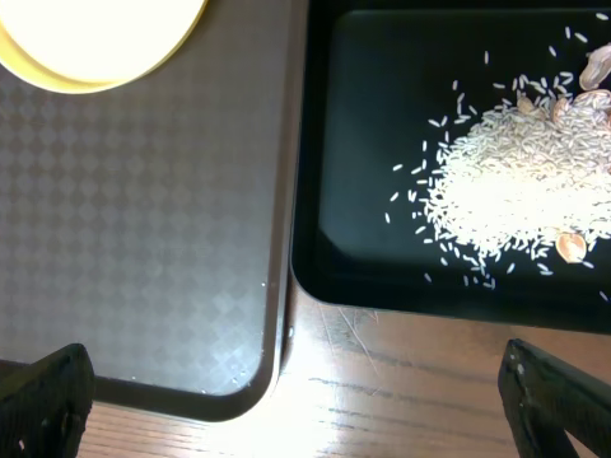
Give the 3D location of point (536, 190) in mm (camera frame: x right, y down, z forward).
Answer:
(136, -23, 247)

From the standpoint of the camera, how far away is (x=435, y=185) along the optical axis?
0.26m

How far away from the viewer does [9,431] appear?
0.224 ft

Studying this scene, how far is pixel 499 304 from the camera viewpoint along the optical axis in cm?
25.1

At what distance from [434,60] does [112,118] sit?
216mm

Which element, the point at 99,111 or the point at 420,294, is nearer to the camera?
the point at 420,294

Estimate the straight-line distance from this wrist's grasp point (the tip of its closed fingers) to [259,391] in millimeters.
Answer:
195

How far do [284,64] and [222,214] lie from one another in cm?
10.6

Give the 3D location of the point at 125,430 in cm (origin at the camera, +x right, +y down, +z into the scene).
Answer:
(-13.3, 14.9, 29.7)

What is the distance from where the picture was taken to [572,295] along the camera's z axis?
25.1 cm

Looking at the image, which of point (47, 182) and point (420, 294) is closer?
point (420, 294)

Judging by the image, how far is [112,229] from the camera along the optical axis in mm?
287

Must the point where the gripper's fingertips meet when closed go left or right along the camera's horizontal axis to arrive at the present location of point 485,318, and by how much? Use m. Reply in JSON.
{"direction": "right", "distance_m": 0.103}

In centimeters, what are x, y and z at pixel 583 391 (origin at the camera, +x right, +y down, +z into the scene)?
(4.7, 2.7, 7.1)

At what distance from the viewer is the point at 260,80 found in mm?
266

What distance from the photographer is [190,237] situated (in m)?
0.28

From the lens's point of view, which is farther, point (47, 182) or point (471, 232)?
point (47, 182)

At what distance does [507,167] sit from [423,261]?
0.243ft

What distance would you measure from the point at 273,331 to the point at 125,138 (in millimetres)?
167

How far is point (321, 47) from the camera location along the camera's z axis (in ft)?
0.84

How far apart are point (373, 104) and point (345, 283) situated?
113 mm

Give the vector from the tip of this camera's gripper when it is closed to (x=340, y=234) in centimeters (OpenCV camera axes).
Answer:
(2.7, -3.1, 17.2)

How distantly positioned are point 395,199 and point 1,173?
11.22 inches

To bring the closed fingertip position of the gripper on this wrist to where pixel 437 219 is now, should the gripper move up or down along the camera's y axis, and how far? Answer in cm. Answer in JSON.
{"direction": "up", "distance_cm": 4.0}

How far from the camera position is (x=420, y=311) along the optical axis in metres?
0.24
